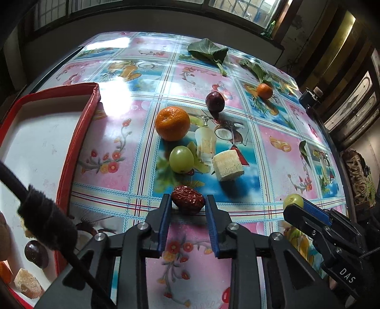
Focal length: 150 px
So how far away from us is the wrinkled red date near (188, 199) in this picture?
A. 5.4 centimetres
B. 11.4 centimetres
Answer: B
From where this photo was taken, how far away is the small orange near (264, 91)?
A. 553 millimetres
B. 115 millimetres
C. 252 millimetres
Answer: C
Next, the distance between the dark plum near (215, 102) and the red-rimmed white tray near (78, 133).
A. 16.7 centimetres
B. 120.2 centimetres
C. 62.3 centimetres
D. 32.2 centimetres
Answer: A
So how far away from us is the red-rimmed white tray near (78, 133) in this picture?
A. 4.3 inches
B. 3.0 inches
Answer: A
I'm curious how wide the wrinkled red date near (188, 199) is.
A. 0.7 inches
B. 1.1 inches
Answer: B
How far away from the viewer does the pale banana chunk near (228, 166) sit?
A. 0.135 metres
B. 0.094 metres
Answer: A
